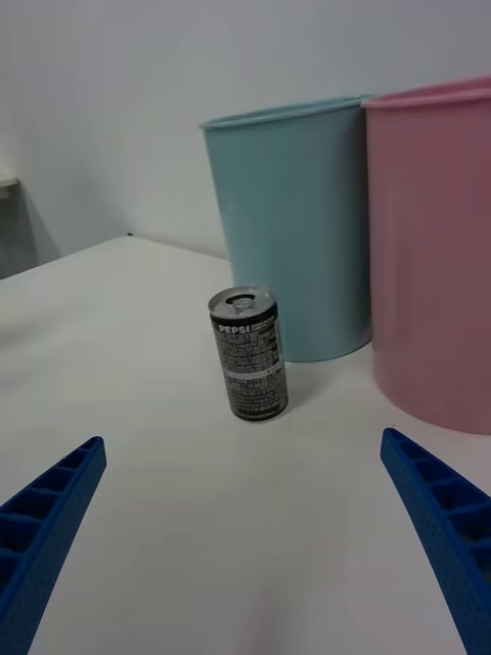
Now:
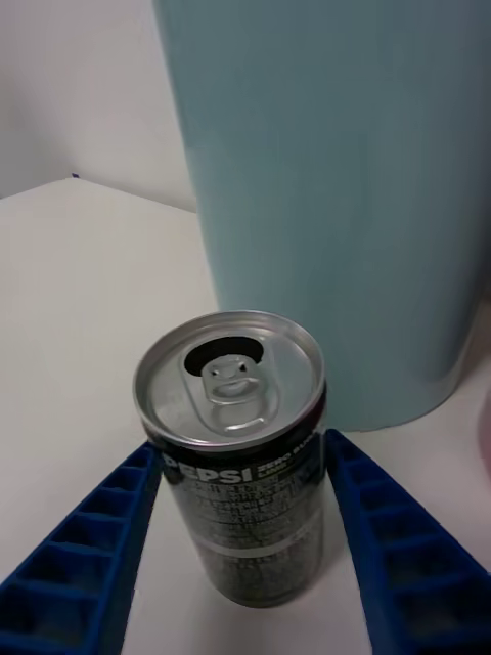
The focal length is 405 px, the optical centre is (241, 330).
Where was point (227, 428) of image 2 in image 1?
[240, 315]
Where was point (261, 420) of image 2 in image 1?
[253, 313]
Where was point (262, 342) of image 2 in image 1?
[254, 295]
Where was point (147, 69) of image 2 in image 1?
[191, 167]
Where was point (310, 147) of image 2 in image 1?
[273, 224]
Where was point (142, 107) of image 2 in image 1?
[185, 190]
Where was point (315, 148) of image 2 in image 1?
[275, 224]
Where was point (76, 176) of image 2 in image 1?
[130, 235]
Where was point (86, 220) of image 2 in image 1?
[144, 264]
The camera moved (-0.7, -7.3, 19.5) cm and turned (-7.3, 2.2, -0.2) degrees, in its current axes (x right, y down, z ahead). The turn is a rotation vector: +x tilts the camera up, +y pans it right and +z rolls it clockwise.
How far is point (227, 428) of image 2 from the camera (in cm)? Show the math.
In image 1: (240, 315)
Lens distortion: small
Corrected for the turn = (240, 315) rotated by (7.3, -2.2, 0.2) degrees = (224, 263)
Disparity in y = 263 - 428 = -165 px
Pixels from centre = 263 - 330 = -67 px
Depth = (focal length · move down - pixels from centre · move ahead) / disparity = (405 · (-7.3) - (-67) · 19.5) / (-165) = (-2956.5 - (-1306.5)) / (-165) = -1650 / (-165) = 10.0 cm
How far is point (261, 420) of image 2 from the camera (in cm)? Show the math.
In image 1: (253, 313)
Lens distortion: small
Corrected for the turn = (253, 313) rotated by (7.3, -2.2, 0.2) degrees = (238, 261)
Disparity in y = 261 - 420 = -159 px
Pixels from centre = 261 - 330 = -69 px
Depth = (focal length · move down - pixels from centre · move ahead) / disparity = (405 · (-7.3) - (-69) · 19.5) / (-159) = (-2956.5 - (-1345.5)) / (-159) = -1611 / (-159) = 10.1 cm
